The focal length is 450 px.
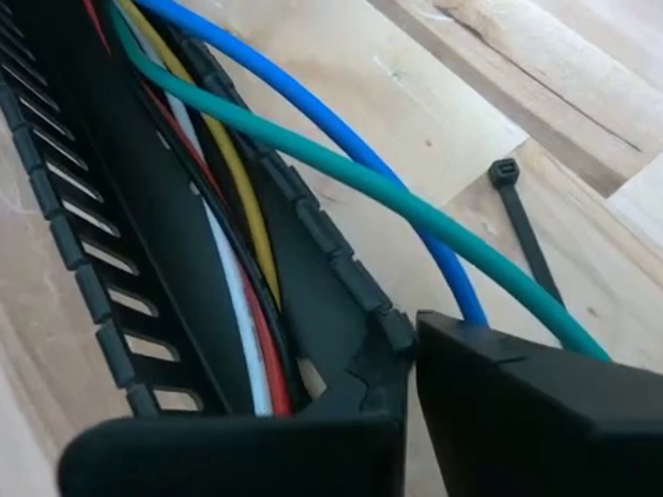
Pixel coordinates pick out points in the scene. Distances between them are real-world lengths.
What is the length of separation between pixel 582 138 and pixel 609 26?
5.0 centimetres

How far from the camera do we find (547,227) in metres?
0.129

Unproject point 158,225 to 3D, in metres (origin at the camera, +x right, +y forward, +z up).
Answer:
(-0.057, 0.152, 0.008)

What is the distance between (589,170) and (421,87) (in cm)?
6.2

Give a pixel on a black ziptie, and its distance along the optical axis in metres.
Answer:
(526, 236), 0.129 metres

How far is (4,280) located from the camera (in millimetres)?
153

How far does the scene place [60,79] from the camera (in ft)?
0.590

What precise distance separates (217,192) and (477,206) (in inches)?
3.28

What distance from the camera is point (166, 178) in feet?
0.513

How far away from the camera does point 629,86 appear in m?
0.142

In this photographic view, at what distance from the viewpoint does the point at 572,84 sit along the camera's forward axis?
0.477ft

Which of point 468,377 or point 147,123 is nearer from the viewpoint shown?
point 468,377

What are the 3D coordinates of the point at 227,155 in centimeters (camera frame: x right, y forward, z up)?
(-3.4, 14.9, 3.0)

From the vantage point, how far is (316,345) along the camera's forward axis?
0.130 m

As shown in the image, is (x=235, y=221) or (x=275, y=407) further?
(x=235, y=221)

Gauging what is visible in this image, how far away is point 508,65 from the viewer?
152 mm

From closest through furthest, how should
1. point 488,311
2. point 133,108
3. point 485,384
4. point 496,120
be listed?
1. point 485,384
2. point 488,311
3. point 496,120
4. point 133,108

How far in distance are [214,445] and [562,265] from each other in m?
0.117
